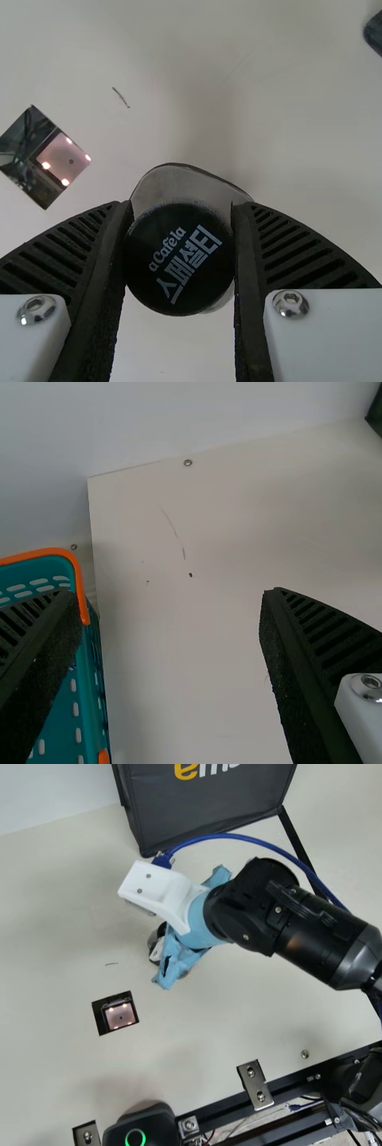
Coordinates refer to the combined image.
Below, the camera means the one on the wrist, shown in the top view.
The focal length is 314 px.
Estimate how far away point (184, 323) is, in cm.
27.0
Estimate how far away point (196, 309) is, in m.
0.103
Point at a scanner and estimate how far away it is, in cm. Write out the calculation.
Position in the image: (38, 155)
Endpoints: (7, 128), (68, 186)
Size in the image = √((68 − 7)² + (186 − 128)²) = 84 px
True size ≈ 7.0 cm
Distance from the camera = focal length × true size / size in the image = 314 × 7.0 / 84 = 26.2 cm
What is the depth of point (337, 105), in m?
0.273
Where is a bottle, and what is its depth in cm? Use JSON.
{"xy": [180, 259], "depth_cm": 10.1}
